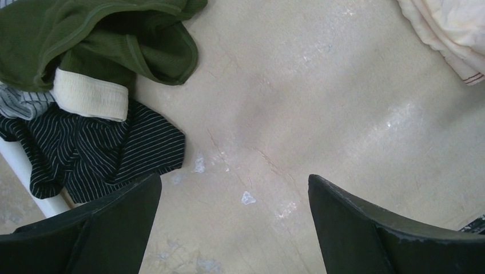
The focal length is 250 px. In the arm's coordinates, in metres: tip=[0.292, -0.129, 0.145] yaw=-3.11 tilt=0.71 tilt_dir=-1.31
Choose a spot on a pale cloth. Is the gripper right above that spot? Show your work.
Pale cloth: at (446, 20)
Going straight down, the gripper lands at: (260, 142)
Offset right in the image ≈ 0.162 m
Offset up in the image ≈ 0.118 m
Image right, in the arm's axes = (cos(yaw), sin(yaw)) = (cos(-3.11), sin(-3.11)) = (-1.000, -0.032)
Image up, in the arm's axes = (-sin(yaw), cos(yaw)) = (0.032, -1.000)
Move = offset right × image right + offset up × image up = 0.162 × (-1.000, -0.032) + 0.118 × (0.032, -1.000) = (-0.158, -0.123) m
Goal = tip + move = (0.292, -0.129) + (-0.158, -0.123) = (0.134, -0.252) m
Length of the move = √((-0.158)² + (-0.123)²) = 0.200 m
Lined up (within 0.02 m)? 0.200 ≥ 0.02, so no
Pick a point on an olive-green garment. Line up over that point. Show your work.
Olive-green garment: at (108, 40)
Going straight down, the gripper lands at: (260, 142)
Offset right in the image ≈ -0.131 m
Offset up in the image ≈ 0.100 m
Image right, in the arm's axes = (cos(yaw), sin(yaw)) = (cos(-3.11), sin(-3.11)) = (-1.000, -0.032)
Image up, in the arm's axes = (-sin(yaw), cos(yaw)) = (0.032, -1.000)
Move = offset right × image right + offset up × image up = -0.131 × (-1.000, -0.032) + 0.100 × (0.032, -1.000) = (0.134, -0.096) m
Goal = tip + move = (0.292, -0.129) + (0.134, -0.096) = (0.426, -0.225) m
Length of the move = √(0.134² + (-0.096)²) = 0.165 m
Already lined up (within 0.02 m)? 0.165 ≥ 0.02, so no
